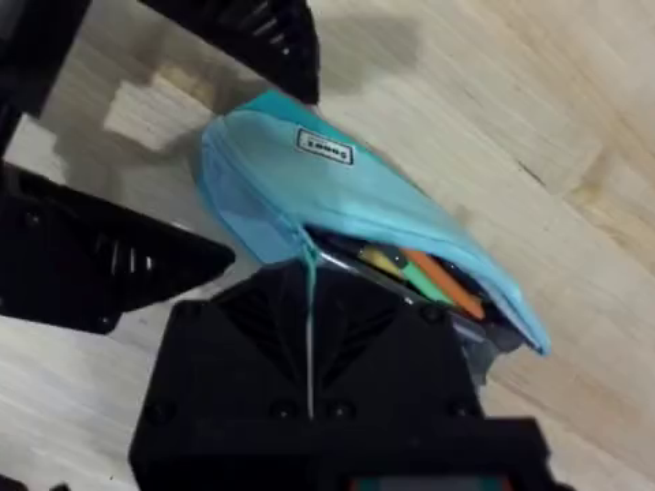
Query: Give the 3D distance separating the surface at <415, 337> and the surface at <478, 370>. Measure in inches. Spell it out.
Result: eight inches
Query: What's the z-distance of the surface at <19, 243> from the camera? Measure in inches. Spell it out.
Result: six inches
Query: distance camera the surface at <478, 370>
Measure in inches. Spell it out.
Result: thirteen inches
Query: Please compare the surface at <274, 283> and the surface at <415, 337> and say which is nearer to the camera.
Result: the surface at <415, 337>
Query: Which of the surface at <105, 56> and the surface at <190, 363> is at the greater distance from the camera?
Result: the surface at <105, 56>
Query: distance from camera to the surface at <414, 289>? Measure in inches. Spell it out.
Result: twelve inches
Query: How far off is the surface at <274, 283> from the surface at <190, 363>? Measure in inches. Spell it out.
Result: two inches
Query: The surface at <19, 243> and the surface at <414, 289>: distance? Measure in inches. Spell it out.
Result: eight inches
